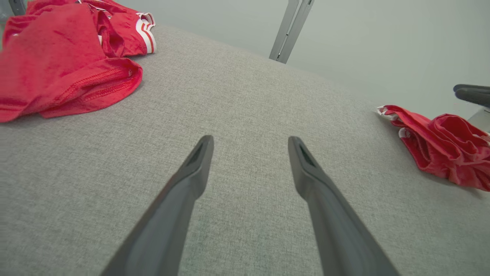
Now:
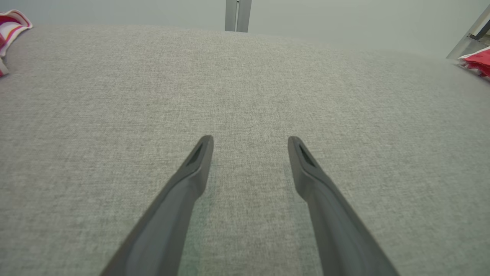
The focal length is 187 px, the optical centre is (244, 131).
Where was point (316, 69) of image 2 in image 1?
[327, 99]
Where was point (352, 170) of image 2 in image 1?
[328, 151]
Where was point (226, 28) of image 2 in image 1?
[270, 56]
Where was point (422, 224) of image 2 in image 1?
[357, 184]
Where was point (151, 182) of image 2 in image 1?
[230, 123]
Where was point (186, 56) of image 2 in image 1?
[249, 71]
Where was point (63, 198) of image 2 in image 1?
[193, 117]
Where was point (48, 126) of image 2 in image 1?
[182, 86]
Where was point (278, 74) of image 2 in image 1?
[302, 95]
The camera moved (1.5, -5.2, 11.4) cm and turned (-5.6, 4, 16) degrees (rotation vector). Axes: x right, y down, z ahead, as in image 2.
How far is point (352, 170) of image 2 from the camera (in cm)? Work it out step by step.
Match in image 1: (328, 151)
Lens distortion: small
Without the rotation = (328, 151) rotated by (5.6, -4, -16) degrees = (313, 111)
Shift in y = 111 - 170 = -59 px
Pixels from centre = 111 - 131 = -20 px
Depth = (focal length · move down - pixels from centre · move ahead) / shift = (187 · (-5.2) - (-20) · 11.4) / (-59) = (-972.4 - (-228)) / (-59) = -744.4 / (-59) = 12.6 cm
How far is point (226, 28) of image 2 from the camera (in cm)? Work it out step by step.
Match in image 1: (270, 56)
Lens distortion: small
Without the rotation = (270, 56) rotated by (5.6, -4, -16) degrees = (233, 32)
Shift in x = 233 - 226 = 7 px, too small to triangulate
Depth ≈ 58.9 cm
